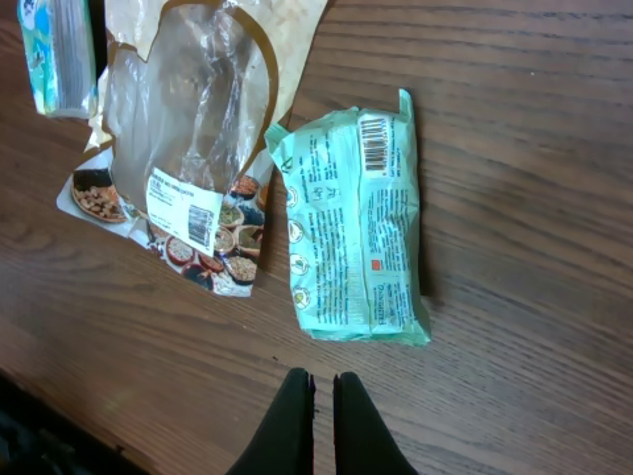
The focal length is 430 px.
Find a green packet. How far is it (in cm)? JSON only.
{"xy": [355, 218], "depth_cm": 21.2}
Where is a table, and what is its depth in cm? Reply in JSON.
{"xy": [576, 265], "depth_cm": 19.8}
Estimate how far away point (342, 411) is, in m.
0.073
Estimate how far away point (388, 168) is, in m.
0.202
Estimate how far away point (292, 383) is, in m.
0.084
